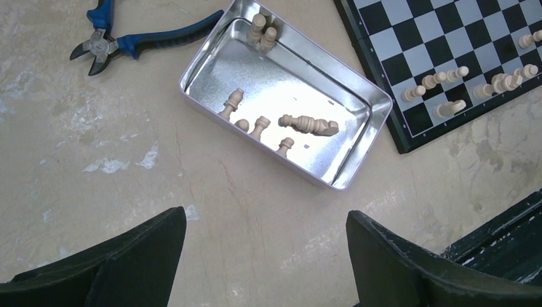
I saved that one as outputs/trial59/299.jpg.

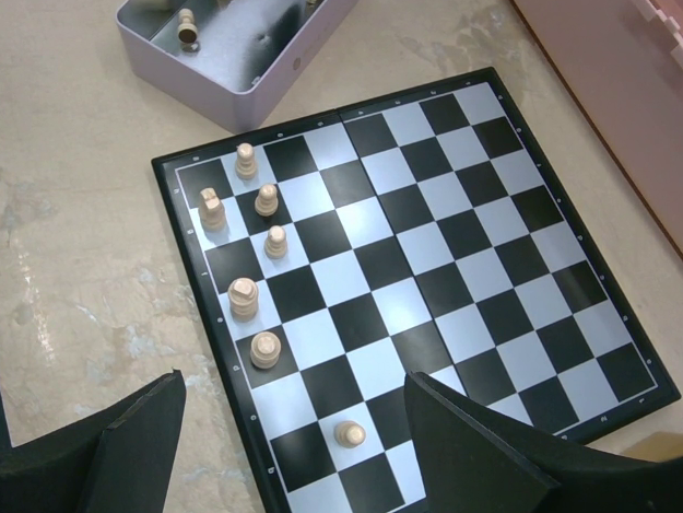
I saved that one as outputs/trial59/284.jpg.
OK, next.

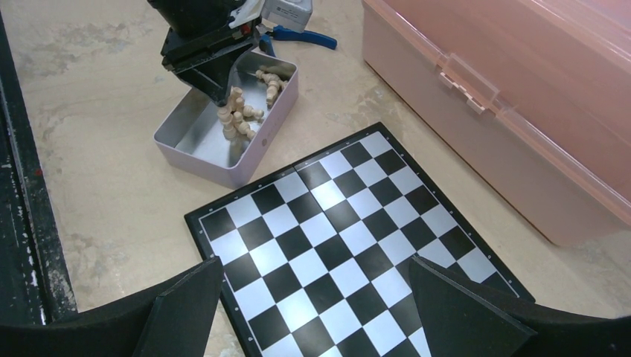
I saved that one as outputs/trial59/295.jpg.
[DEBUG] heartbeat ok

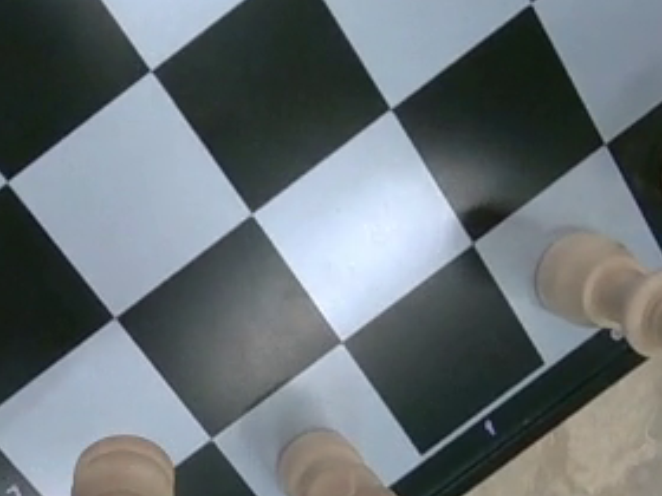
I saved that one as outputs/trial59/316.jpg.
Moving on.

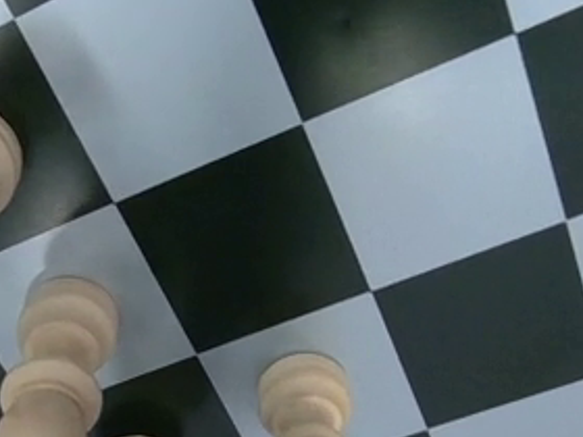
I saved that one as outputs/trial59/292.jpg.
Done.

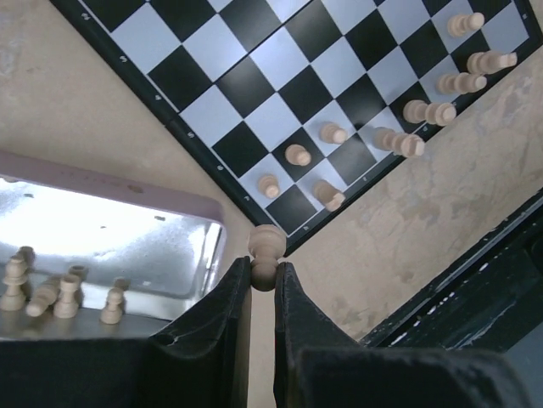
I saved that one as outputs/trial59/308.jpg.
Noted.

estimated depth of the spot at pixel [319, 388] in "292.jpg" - 0.151 m
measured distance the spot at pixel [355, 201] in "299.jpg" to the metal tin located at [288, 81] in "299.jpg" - 0.158 m
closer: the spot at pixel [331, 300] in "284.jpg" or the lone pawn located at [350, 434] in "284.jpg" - the lone pawn located at [350, 434] in "284.jpg"
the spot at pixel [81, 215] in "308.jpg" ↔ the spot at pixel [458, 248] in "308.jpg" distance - 0.342 m
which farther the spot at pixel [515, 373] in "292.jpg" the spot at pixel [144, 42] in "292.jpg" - the spot at pixel [515, 373] in "292.jpg"
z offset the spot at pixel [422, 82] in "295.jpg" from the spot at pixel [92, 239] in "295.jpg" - 0.057 m
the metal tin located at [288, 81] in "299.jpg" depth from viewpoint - 0.353 m
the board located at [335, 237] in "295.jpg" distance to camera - 0.366 m
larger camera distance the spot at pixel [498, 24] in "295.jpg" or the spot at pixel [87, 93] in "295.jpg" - the spot at pixel [87, 93] in "295.jpg"
